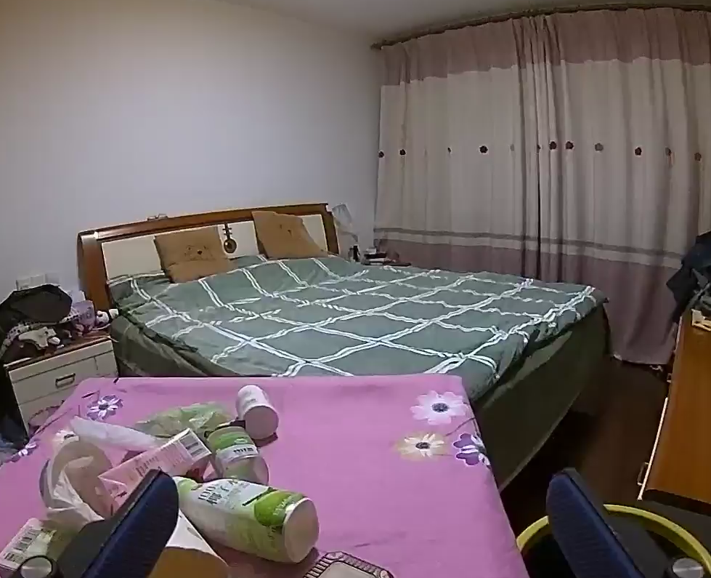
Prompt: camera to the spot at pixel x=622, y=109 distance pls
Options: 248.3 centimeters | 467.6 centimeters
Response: 248.3 centimeters

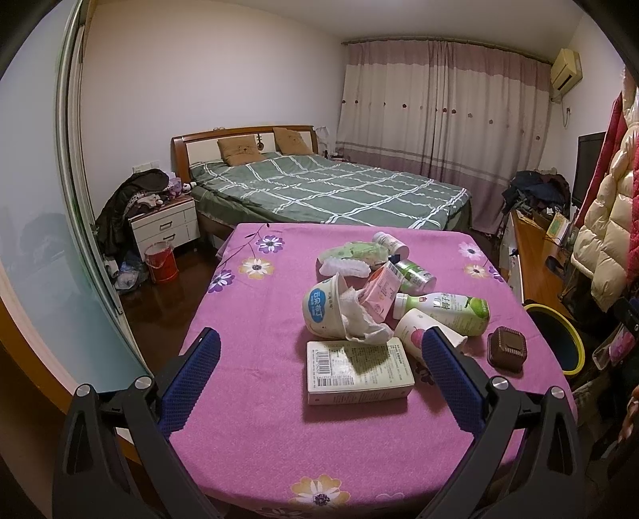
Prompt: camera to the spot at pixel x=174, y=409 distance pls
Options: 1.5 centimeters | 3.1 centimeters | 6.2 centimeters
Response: 6.2 centimeters

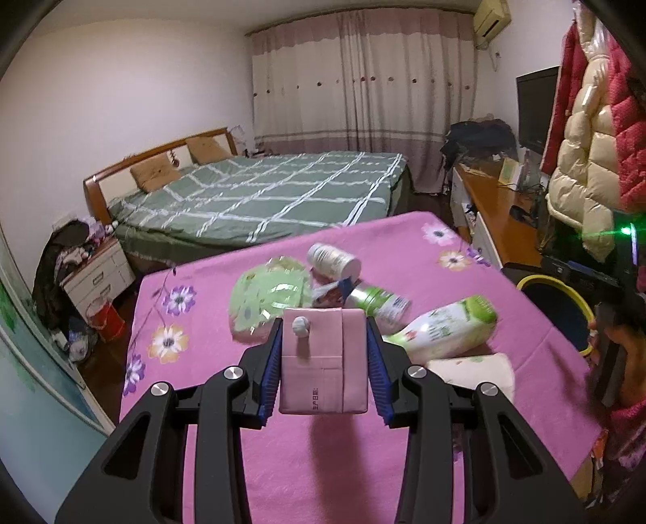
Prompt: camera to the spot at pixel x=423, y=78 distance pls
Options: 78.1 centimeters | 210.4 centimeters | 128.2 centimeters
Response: 210.4 centimeters

